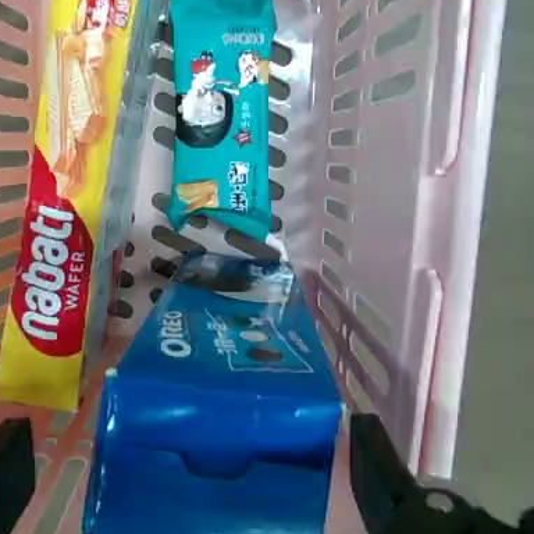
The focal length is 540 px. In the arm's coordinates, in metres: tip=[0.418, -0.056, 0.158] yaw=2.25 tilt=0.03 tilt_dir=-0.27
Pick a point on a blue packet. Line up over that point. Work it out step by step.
Blue packet: at (217, 429)
Where the gripper would land: (196, 418)
Error right in the picture ≈ 0.007 m
Error up in the picture ≈ 0.009 m (measured in the arm's xy plane; from this camera angle, the point appears below the landing spot)
Picture right, in the arm's axes = (cos(yaw), sin(yaw)) = (cos(2.25), sin(2.25)) = (-0.628, 0.778)
Picture up, in the arm's axes = (-sin(yaw), cos(yaw)) = (-0.778, -0.628)
Move = error right · picture right + error up · picture up = 0.007 · (-0.628, 0.778) + 0.009 · (-0.778, -0.628) = (-0.011, 0.000) m
Target = tip + move = (0.418, -0.056) + (-0.011, 0.000) = (0.407, -0.056) m
Distance to move = √((-0.011)² + 0.000²) = 0.011 m
Lined up to begin with (within 0.02 m)? 0.011 < 0.02, so yes
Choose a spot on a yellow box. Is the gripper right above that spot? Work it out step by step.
Yellow box: at (74, 146)
Where the gripper would land: (196, 418)
Error right in the picture ≈ -0.050 m
Error up in the picture ≈ 0.080 m
Picture right, in the arm's axes = (cos(yaw), sin(yaw)) = (cos(2.25), sin(2.25)) = (-0.628, 0.778)
Picture up, in the arm's axes = (-sin(yaw), cos(yaw)) = (-0.778, -0.628)
Move = error right · picture right + error up · picture up = -0.050 · (-0.628, 0.778) + 0.080 · (-0.778, -0.628) = (-0.031, -0.089) m
Target = tip + move = (0.418, -0.056) + (-0.031, -0.089) = (0.387, -0.145) m
Distance to move = √((-0.031)² + (-0.089)²) = 0.094 m
Lined up (within 0.02 m)? 0.094 ≥ 0.02, so no
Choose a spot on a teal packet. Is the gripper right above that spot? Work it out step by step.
Teal packet: at (220, 102)
Where the gripper would land: (196, 418)
Error right in the picture ≈ 0.004 m
Error up in the picture ≈ 0.102 m
Picture right, in the arm's axes = (cos(yaw), sin(yaw)) = (cos(2.25), sin(2.25)) = (-0.628, 0.778)
Picture up, in the arm's axes = (-sin(yaw), cos(yaw)) = (-0.778, -0.628)
Move = error right · picture right + error up · picture up = 0.004 · (-0.628, 0.778) + 0.102 · (-0.778, -0.628) = (-0.082, -0.061) m
Target = tip + move = (0.418, -0.056) + (-0.082, -0.061) = (0.336, -0.117) m
Distance to move = √((-0.082)² + (-0.061)²) = 0.102 m
Lined up (within 0.02 m)? 0.102 ≥ 0.02, so no
